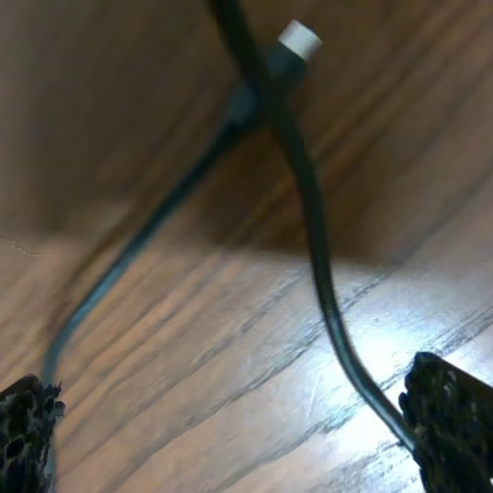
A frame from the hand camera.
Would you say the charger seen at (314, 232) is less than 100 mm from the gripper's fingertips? yes
